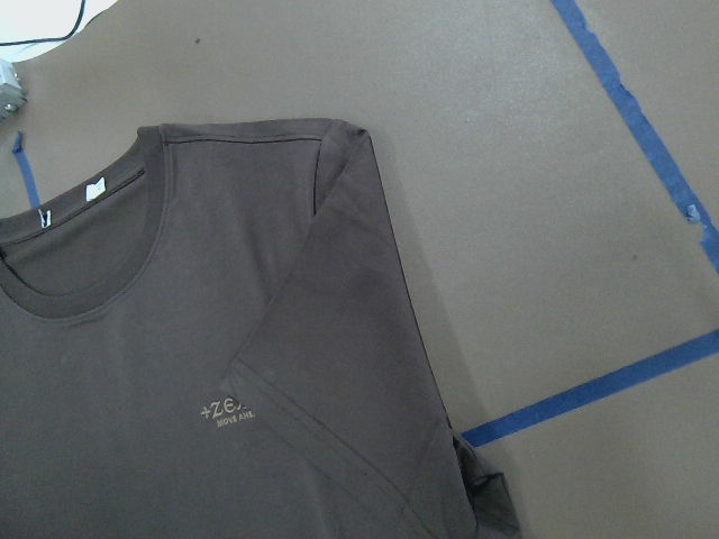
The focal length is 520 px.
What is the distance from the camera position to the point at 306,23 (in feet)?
1.149

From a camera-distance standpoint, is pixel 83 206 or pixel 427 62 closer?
pixel 427 62

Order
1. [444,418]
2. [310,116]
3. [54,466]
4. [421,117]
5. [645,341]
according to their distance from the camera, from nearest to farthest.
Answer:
[645,341] → [444,418] → [421,117] → [310,116] → [54,466]

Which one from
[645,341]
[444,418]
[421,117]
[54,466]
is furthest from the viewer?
[54,466]

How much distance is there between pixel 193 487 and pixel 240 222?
177 millimetres

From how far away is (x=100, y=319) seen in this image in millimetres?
384

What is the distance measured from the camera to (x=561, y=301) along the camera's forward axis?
0.277m

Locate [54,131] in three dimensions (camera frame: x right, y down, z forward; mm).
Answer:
(-248, -110, 420)

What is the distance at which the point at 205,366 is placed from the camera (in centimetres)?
34.7

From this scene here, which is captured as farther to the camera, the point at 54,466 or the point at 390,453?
the point at 54,466

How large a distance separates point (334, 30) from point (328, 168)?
0.094 metres

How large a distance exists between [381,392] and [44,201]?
0.316 m

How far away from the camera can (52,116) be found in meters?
0.423

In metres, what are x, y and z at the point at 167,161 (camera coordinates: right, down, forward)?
(-0.140, -0.077, 0.377)

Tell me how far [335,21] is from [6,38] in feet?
1.619

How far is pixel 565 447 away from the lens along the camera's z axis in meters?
0.269

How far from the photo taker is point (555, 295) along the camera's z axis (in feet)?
0.913

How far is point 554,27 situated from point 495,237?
123 millimetres

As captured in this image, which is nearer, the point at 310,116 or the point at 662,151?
the point at 662,151

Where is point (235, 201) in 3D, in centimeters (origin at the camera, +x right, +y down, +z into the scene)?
(-8.6, -4.5, 35.4)

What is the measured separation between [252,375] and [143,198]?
0.158 meters

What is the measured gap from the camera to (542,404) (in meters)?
0.275

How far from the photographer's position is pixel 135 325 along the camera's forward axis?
372 millimetres
